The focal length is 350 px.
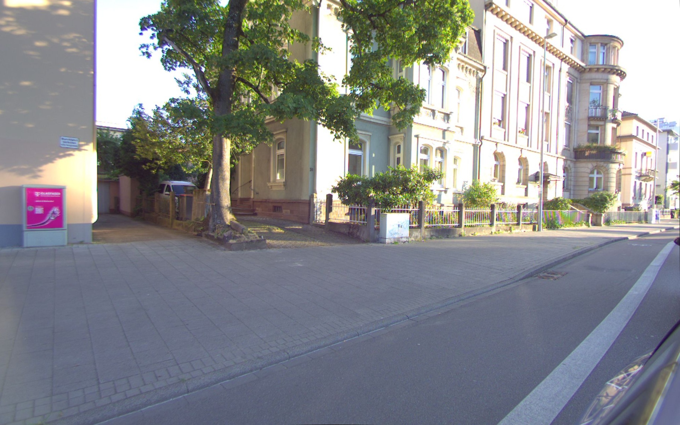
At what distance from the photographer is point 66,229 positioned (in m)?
8.11

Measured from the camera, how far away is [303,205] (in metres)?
14.6

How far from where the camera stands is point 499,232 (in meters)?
16.1

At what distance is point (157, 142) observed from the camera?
12638 mm

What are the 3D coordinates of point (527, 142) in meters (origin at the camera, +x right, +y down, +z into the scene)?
(14.16, -4.67, 25.98)

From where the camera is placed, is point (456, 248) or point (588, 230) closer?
point (456, 248)

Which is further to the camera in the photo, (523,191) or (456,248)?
(523,191)

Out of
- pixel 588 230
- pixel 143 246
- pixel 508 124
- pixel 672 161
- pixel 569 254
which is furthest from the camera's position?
pixel 672 161

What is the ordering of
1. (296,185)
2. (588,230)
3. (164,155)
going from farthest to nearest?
(588,230) → (296,185) → (164,155)

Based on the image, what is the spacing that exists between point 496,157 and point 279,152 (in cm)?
1533

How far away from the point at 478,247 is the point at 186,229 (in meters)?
9.82

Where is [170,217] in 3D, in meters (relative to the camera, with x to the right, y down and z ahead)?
(-6.49, 0.34, 13.81)

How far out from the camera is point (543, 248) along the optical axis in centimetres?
1166

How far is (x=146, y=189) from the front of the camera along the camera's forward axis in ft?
64.1

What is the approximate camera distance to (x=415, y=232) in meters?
12.8

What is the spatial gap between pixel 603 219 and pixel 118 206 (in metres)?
35.4

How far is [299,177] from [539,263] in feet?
31.1

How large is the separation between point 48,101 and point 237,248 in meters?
5.39

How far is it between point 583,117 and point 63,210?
38.3 m

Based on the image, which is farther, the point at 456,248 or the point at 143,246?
the point at 456,248

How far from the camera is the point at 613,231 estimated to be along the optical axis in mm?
19457

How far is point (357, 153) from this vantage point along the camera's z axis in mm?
16210

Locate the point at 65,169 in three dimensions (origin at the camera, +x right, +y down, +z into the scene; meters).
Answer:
(-6.41, -0.88, 8.35)
